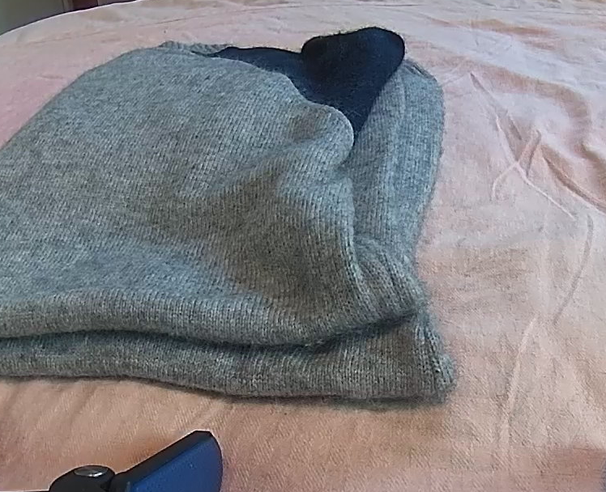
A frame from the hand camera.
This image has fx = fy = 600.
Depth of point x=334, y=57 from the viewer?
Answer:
29.3 cm
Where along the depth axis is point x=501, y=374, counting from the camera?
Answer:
15.3 cm
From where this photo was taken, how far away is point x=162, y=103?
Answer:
25.3 cm
